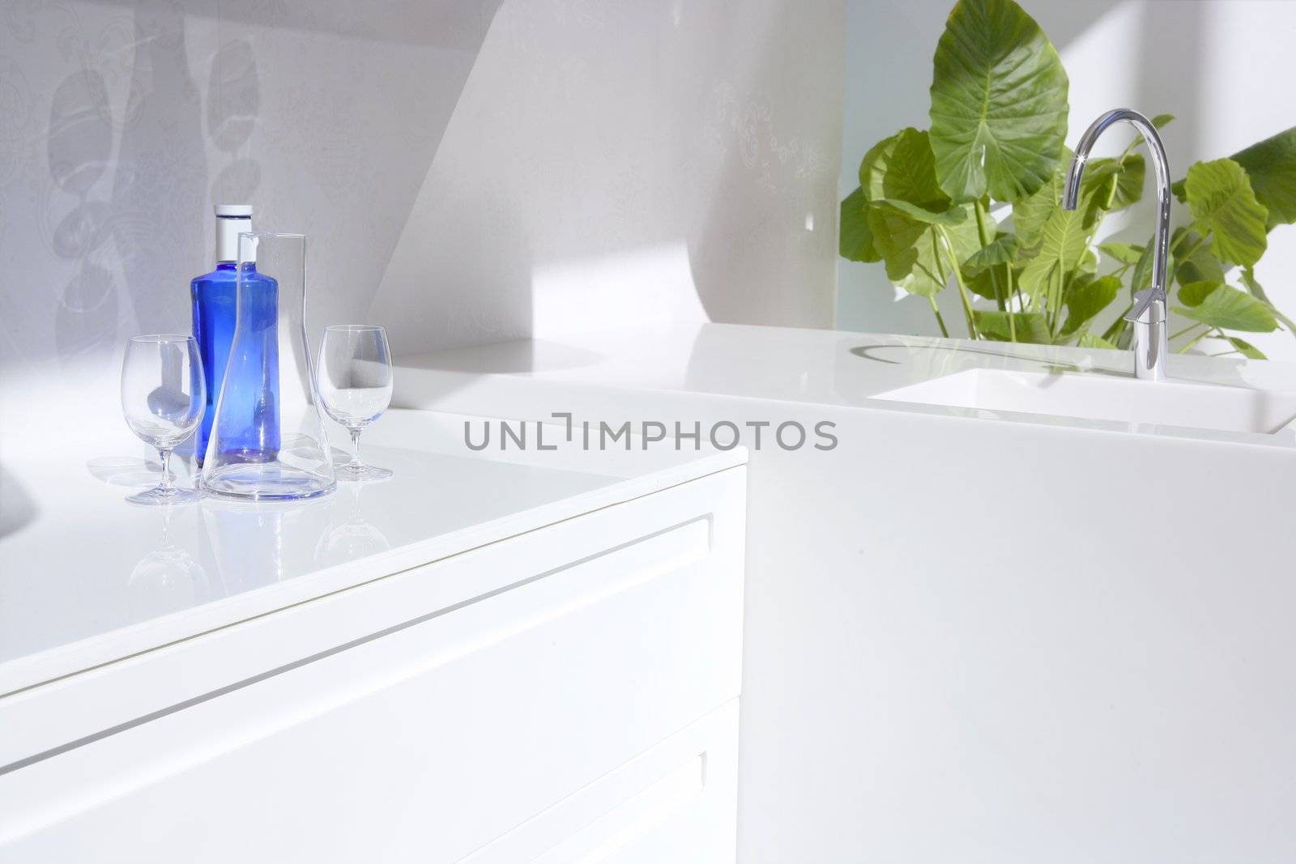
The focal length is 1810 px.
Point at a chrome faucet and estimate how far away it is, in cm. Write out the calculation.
Location: (1155, 294)
Opposite edges: (1116, 110), (1160, 380)
Size in the image = sqrt((1160 - 1116)**2 + (380 - 110)**2) = 274 px
Real size ~ 35.0 cm
Distance from the camera = focal length * real size / size in the image = 1810 * 35.0 / 274 = 231.2 cm
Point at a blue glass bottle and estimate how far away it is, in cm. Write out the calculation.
Location: (222, 337)
Opposite edges: (227, 205), (248, 461)
Size in the image = sqrt((248 - 227)**2 + (461 - 205)**2) = 257 px
Real size ~ 27.6 cm
Distance from the camera = focal length * real size / size in the image = 1810 * 27.6 / 257 = 194.4 cm
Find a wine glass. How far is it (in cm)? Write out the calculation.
Location: (162, 402)
Opposite edges: (161, 336), (165, 503)
Size in the image = sqrt((165 - 161)**2 + (503 - 336)**2) = 167 px
Real size ~ 16.4 cm
Distance from the camera = focal length * real size / size in the image = 1810 * 16.4 / 167 = 177.7 cm
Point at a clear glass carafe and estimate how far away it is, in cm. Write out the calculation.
Location: (270, 386)
Opposite edges: (267, 500), (272, 233)
Size in the image = sqrt((272 - 267)**2 + (500 - 233)**2) = 267 px
Real size ~ 28.3 cm
Distance from the camera = focal length * real size / size in the image = 1810 * 28.3 / 267 = 191.8 cm
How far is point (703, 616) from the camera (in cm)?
209.7
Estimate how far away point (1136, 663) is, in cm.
195.1
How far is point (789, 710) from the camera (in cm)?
219.0
